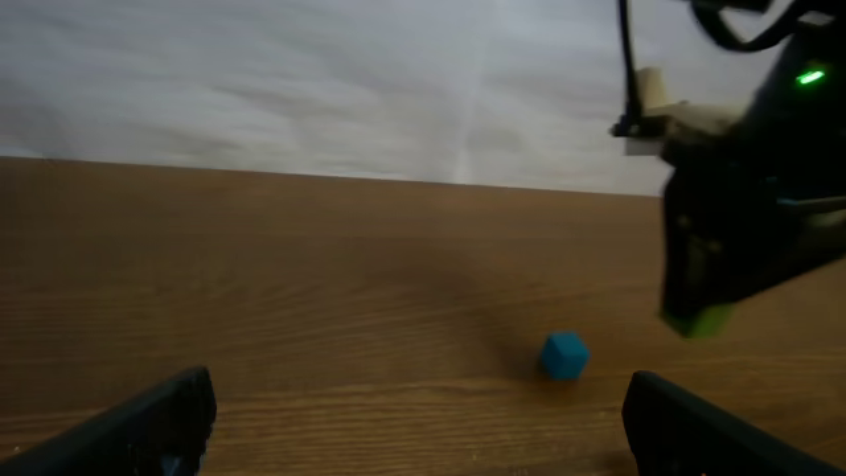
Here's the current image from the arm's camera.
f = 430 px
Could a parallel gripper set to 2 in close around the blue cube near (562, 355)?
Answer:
yep
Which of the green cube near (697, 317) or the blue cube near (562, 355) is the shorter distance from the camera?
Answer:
green cube
